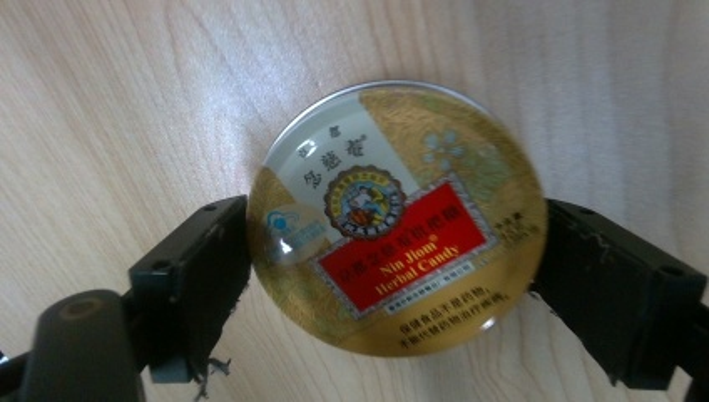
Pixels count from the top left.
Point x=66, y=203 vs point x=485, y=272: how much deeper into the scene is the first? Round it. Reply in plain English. 4 centimetres.
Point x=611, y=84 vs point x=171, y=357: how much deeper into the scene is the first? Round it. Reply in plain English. 3 centimetres.
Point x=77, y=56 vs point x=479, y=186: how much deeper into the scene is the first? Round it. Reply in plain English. 2 centimetres.
